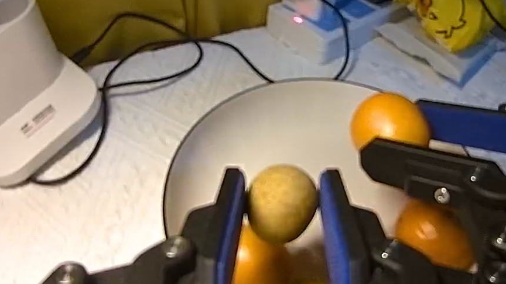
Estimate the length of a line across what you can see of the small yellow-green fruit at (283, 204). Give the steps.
Real size ~ 2.8 cm
Endpoints: (283, 164), (283, 245)
Apparent size = 245 - 164 = 81 px
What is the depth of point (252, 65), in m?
0.296
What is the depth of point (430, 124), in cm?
15.3
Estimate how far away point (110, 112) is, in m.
0.235
